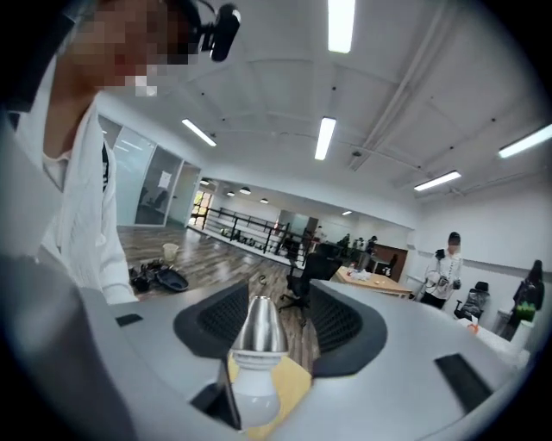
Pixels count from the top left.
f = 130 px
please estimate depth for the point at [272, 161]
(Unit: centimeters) Depth: 429.3 cm.
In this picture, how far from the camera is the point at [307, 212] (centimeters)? I'd say 529.7 cm.
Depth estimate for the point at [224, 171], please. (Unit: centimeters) That's 470.1 cm.
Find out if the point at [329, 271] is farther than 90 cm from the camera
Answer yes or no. yes
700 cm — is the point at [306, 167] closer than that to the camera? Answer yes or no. yes
